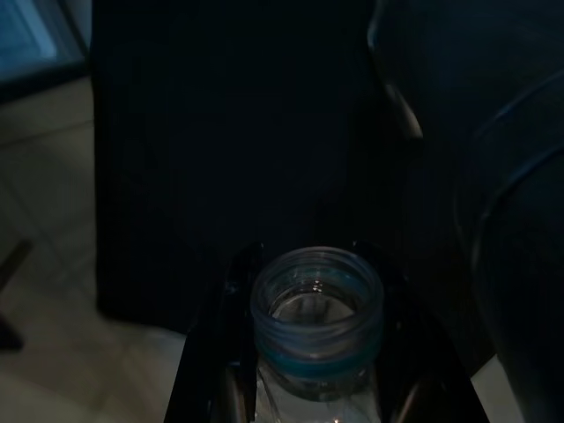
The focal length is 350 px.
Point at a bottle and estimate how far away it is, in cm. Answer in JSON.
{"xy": [318, 297], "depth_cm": 8.6}
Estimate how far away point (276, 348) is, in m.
0.070
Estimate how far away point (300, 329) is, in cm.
6.8
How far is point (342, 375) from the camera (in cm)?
7.0
